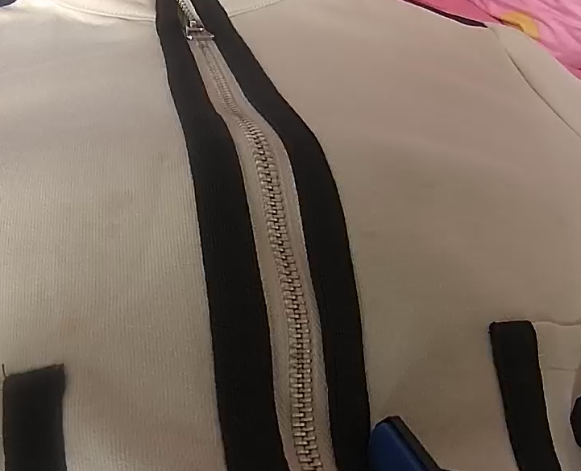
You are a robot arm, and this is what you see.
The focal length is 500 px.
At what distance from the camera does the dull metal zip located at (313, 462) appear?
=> Roughly 10.2 cm.
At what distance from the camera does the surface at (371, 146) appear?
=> Roughly 17.5 cm.
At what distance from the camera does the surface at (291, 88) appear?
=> Roughly 20.2 cm.
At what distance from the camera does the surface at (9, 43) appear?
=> Roughly 21.5 cm.
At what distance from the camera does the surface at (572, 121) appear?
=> Roughly 25.0 cm.
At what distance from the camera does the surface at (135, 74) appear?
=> Roughly 19.3 cm.
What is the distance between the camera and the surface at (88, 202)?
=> The surface at (88, 202) sits about 13.0 cm away.
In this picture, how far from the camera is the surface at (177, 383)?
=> Looks like 10.5 cm.
